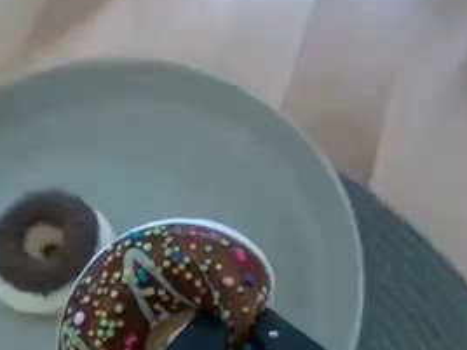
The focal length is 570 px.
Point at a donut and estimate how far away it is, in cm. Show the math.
Location: (47, 234)
Edge pixels: (0, 300), (75, 197)
Apparent size = √((75 − 0)² + (300 − 197)²) = 127 px
Physical size ≈ 4.8 cm
Distance from the camera = focal length × physical size / apparent size = 570 × 4.8 / 127 = 21.5 cm
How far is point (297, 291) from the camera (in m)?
0.218
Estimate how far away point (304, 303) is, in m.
0.215
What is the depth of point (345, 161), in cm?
25.4
